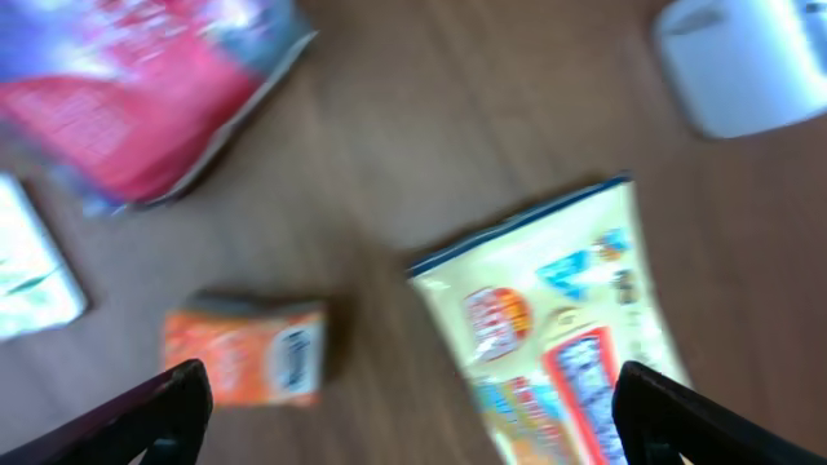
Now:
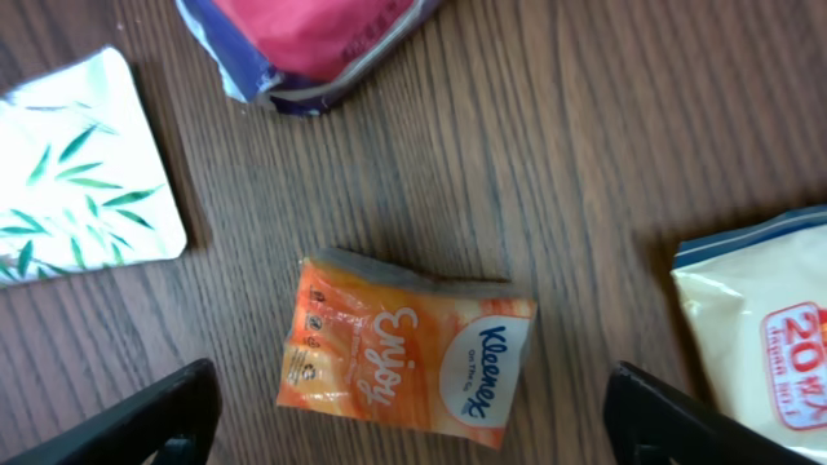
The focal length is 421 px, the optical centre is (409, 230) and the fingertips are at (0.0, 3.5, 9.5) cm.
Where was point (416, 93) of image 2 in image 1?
[237, 180]
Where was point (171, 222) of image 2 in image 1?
[68, 295]
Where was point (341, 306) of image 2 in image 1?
[199, 335]
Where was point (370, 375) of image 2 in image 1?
[223, 374]
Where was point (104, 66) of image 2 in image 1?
out of view
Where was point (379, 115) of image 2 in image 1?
[213, 199]
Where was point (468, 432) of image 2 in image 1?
[289, 398]
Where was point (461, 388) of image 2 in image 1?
[281, 372]
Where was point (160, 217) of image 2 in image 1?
[56, 294]
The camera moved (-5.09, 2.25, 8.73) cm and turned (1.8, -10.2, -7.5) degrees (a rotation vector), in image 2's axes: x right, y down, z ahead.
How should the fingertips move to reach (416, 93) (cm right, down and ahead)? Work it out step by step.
In image 1: (237, 180)
Lens distortion: small
Corrected for the turn = (237, 180) rotated by (-1.8, 10.2, 7.5) degrees = (326, 180)
Parallax in x = 326 - 416 = -90 px
Pixels from centre = 326 - 409 = -83 px
Depth = (focal length * move right - pixels from centre * move ahead) / parallax = (421 * (-5.09) - (-83) * 8.73) / (-90) = (-2142.89 - (-724.59)) / (-90) = -1418.3 / (-90) = 15.8 cm
Right of the camera = (x - centre x) * depth / focal length = (416 - 409) * 15.8 / 421 = 0.3 cm
Down from the camera = (y - centre y) * depth / focal length = (93 - 230) * 15.8 / 421 = -5.1 cm
From the fingertips = (right, down, depth) - fingertips = (0.3, -5.1, 15.8) - (0.0, 3.5, 9.5) = (0.3, -8.6, 6.3) cm
Would closing now pinch that exact spot? no
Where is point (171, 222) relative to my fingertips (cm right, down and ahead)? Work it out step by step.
In image 1: (68, 295)
Lens distortion: small
Corrected for the turn = (68, 295) rotated by (-1.8, 10.2, 7.5) degrees = (171, 265)
Parallax in y = 265 - 222 = 43 px
Pixels from centre = 265 - 230 = 35 px
Depth = (focal length * move down - pixels from centre * move ahead) / parallax = (421 * 2.25 - 35 * 8.73) / 43 = (947.25 - 305.55) / 43 = 641.7 / 43 = 14.9 cm
Right of the camera = (x - centre x) * depth / focal length = (171 - 409) * 14.9 / 421 = -8.4 cm
Down from the camera = (y - centre y) * depth / focal length = (222 - 230) * 14.9 / 421 = -0.3 cm
From the fingertips = (right, down, depth) - fingertips = (-8.4, -0.3, 14.9) - (0.0, 3.5, 9.5) = (-8.4, -3.8, 5.4) cm
Would closing now pinch that exact spot? no
